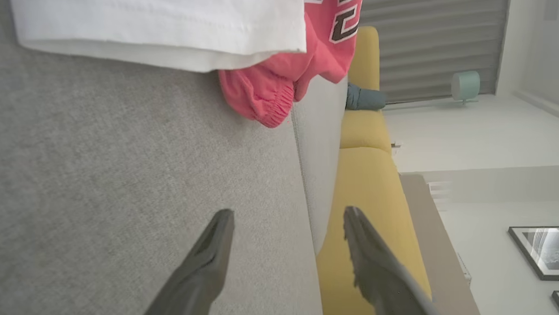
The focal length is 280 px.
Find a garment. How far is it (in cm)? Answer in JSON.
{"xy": [195, 23], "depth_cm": 11.7}
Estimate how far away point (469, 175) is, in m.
1.90
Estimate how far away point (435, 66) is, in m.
3.28
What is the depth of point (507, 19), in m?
2.90
